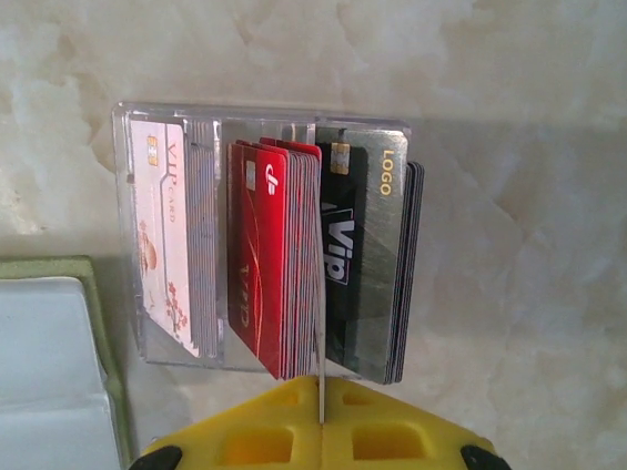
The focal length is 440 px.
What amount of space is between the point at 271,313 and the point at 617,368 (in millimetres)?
240

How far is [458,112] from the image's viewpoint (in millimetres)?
214

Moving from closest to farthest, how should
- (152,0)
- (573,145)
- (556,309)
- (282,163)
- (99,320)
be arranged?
(282,163) → (152,0) → (99,320) → (573,145) → (556,309)

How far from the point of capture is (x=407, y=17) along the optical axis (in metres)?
0.199

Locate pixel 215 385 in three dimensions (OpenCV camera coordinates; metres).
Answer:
(-0.054, 0.083, 0.239)

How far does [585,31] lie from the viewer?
211 mm

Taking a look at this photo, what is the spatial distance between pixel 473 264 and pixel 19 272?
221mm

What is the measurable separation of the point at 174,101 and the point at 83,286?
0.093 metres

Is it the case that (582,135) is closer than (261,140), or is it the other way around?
(261,140)

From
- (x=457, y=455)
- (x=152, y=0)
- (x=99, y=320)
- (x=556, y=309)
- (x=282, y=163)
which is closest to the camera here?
(x=457, y=455)

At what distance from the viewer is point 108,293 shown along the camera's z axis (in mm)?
217

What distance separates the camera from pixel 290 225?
149 millimetres

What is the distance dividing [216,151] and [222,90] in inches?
2.20

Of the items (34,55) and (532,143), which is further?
(532,143)

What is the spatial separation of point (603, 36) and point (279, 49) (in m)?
0.160

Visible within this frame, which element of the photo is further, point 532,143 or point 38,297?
point 532,143

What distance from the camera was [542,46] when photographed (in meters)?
0.210

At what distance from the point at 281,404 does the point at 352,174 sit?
9.6cm

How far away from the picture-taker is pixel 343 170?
158mm

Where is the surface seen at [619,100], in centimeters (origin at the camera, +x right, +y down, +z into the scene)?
(15.8, -7.0, 22.2)

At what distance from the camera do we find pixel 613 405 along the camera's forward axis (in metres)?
0.279

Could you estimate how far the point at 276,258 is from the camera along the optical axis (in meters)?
0.154

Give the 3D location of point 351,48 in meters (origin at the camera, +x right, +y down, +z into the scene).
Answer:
(0.017, -0.086, 0.200)
